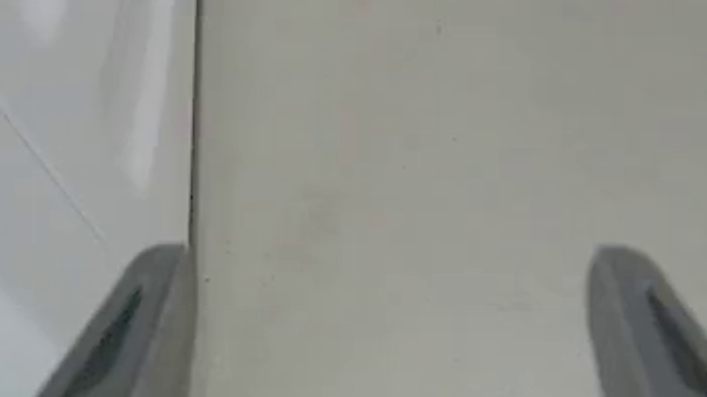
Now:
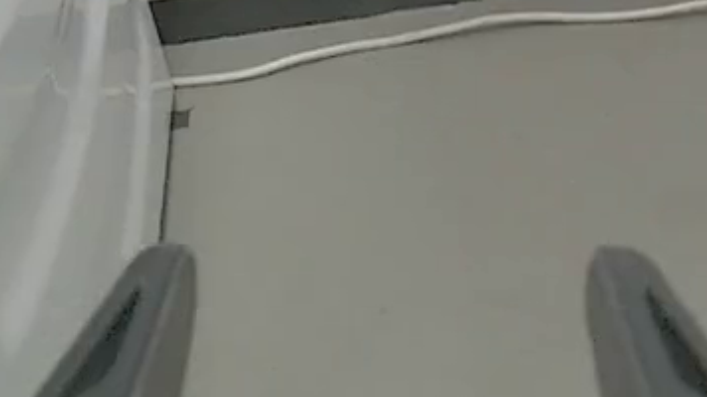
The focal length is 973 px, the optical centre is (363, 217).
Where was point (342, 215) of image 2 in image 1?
out of view
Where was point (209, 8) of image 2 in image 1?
out of view
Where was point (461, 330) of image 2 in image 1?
[523, 48]
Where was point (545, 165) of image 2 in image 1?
out of view
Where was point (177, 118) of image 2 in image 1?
out of view
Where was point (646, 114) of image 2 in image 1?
out of view
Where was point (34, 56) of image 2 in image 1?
out of view
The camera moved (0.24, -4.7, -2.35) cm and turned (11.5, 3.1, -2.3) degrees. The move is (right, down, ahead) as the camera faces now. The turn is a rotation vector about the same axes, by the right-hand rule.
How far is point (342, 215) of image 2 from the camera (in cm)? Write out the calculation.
Match in image 1: out of view, so can't triangulate
Depth by eye ≈ 64.3 cm
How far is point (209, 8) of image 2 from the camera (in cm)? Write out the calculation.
Match in image 1: out of view, so can't triangulate
Depth by eye ≈ 76.4 cm
